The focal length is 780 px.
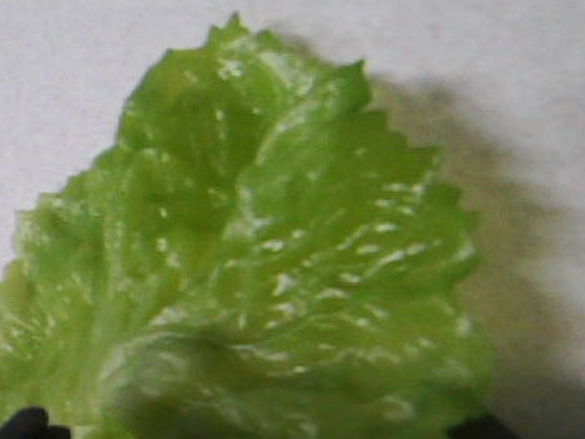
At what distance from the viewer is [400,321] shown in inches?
4.50

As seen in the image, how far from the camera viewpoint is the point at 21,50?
0.697 feet

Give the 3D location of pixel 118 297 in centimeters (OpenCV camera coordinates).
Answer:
(-3.4, 1.5, 15.1)

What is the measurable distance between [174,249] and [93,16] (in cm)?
8.5

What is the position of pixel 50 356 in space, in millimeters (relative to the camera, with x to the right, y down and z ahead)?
(-52, 29, 163)

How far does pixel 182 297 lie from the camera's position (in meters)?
0.138

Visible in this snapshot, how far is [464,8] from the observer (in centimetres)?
14.9

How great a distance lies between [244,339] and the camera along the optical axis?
0.125m

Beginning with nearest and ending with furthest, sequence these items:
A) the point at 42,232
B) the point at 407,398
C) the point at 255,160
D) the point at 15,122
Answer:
the point at 407,398 → the point at 255,160 → the point at 42,232 → the point at 15,122

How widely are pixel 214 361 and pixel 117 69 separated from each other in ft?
0.309

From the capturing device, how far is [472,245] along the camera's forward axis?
0.115 m

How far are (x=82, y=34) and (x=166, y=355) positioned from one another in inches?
4.16

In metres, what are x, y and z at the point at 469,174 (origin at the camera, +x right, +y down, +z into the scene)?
(0.031, -0.008, 0.141)

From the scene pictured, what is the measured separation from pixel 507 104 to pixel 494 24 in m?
0.016

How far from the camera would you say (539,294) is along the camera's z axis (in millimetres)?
130

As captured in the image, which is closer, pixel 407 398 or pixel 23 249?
pixel 407 398

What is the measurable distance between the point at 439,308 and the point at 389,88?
54mm

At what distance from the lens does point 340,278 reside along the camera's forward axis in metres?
0.119

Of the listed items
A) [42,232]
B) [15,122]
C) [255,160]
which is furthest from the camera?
[15,122]

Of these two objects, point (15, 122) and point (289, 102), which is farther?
point (15, 122)

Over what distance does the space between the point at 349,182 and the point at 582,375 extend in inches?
1.81

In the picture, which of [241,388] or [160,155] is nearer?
[241,388]

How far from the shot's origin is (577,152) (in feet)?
0.437
